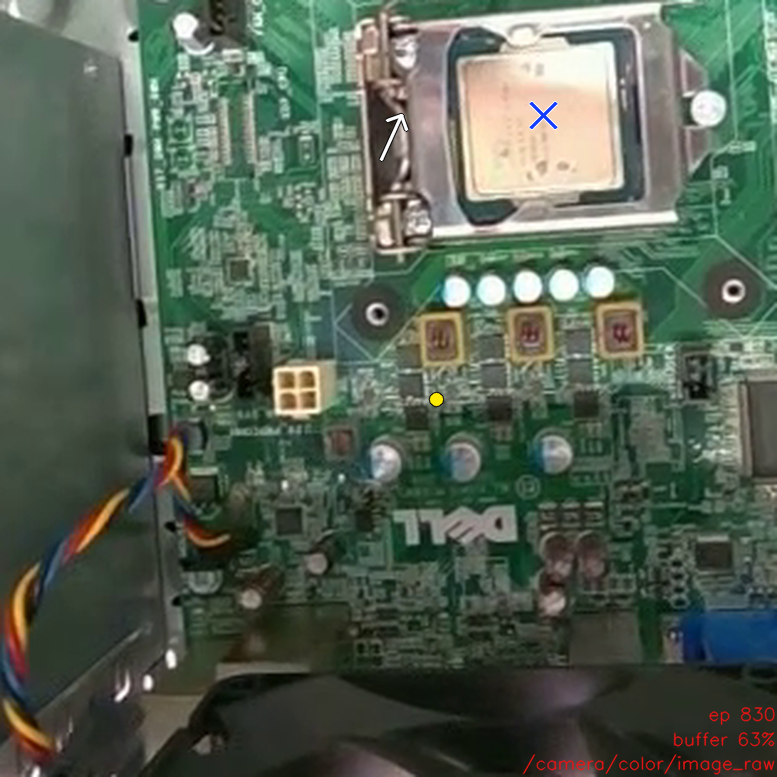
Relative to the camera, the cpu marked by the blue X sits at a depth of 7.9 in.
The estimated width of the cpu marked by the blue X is 1.3 in.
